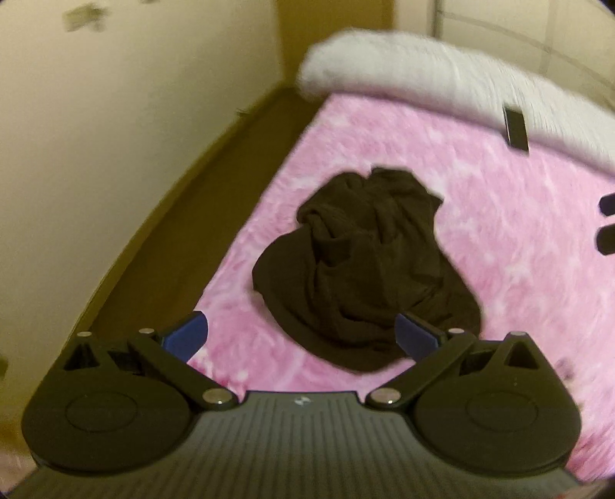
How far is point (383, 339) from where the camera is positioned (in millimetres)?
340

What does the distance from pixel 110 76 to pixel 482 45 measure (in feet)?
7.319

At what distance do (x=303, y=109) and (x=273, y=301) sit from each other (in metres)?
1.952

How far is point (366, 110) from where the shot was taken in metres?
0.749

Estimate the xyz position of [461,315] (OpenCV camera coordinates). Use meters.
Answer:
(0.225, 0.099, 0.357)

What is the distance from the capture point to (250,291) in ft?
1.392

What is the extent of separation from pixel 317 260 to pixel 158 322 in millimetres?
979

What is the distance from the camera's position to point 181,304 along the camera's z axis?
1121 mm

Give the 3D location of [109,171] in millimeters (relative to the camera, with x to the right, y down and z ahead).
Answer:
(-813, -315, 947)

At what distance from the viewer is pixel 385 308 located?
0.348m

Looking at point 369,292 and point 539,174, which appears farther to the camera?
point 539,174

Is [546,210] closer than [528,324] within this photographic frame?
No

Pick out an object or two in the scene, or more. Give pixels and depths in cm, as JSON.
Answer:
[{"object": "pink blanket", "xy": [500, 238], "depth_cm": 47.4}, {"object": "dark brown garment", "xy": [365, 265], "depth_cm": 37.1}]

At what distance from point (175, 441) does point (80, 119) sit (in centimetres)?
116.2

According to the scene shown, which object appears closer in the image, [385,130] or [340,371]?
[340,371]

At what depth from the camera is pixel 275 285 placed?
402mm

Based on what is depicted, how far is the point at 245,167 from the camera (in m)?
1.639

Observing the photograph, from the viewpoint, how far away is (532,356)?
65mm
